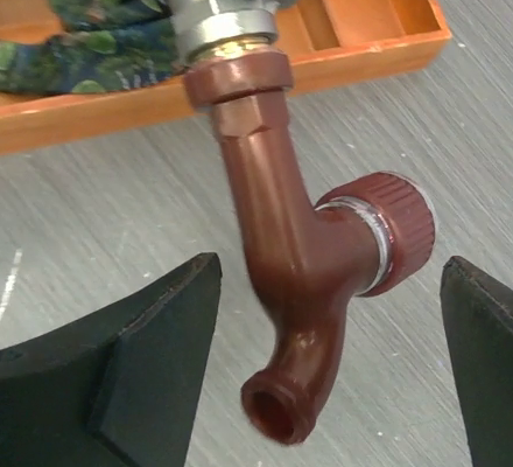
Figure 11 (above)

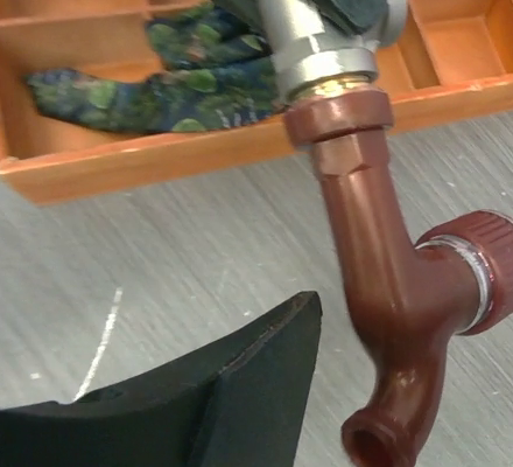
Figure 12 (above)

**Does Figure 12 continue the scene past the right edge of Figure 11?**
no

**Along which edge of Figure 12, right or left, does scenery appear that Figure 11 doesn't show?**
left

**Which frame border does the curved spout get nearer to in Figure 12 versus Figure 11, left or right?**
right

